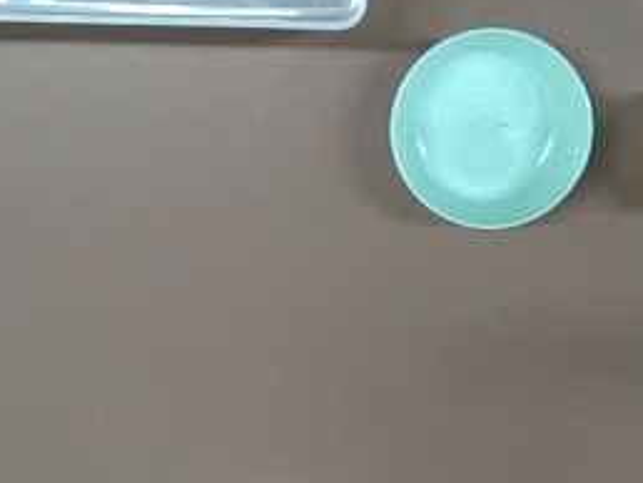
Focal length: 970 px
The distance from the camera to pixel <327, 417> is 65 centimeters.
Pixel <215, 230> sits 64 centimeters from the camera.
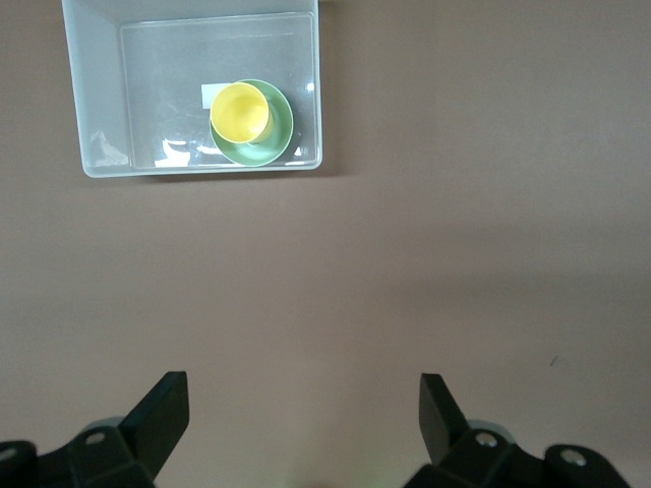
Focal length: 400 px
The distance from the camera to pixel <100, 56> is 55 centimeters.
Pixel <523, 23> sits 55 centimeters from the camera.
